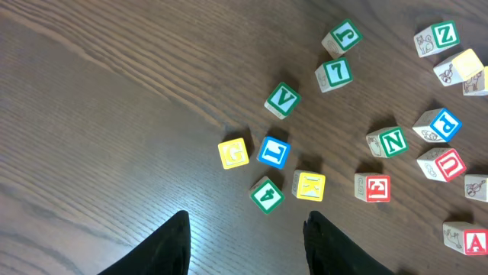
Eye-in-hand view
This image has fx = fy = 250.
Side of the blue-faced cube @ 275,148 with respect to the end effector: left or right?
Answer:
Right.
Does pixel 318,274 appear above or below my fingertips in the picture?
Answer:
Below.
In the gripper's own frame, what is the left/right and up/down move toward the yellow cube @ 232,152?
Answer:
Left by 0.014 m, down by 0.067 m.
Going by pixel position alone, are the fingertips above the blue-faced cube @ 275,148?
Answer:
No.
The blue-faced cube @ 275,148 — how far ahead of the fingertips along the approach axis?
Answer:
0.179 m.
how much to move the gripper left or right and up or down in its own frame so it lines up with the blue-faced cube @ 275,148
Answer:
Right by 0.034 m, down by 0.064 m.
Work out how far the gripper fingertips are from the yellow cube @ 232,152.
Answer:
0.189 m.
